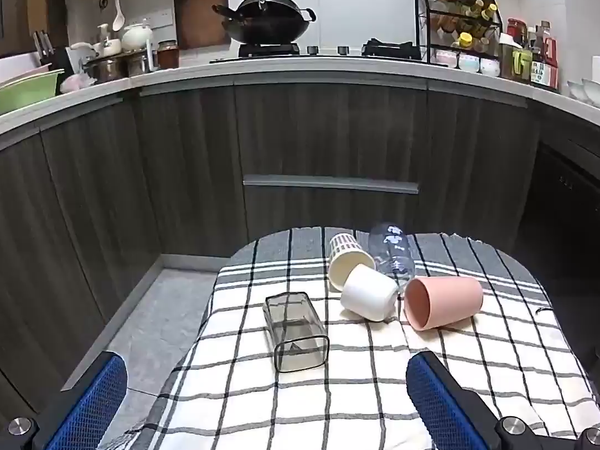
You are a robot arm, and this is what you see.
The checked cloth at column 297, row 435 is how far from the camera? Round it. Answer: 32 centimetres
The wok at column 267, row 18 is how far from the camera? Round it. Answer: 93 centimetres
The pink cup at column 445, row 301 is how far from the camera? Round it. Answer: 40 centimetres
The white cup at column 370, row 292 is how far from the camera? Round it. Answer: 43 centimetres
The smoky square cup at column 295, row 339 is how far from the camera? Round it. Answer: 37 centimetres
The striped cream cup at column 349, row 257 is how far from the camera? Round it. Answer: 49 centimetres
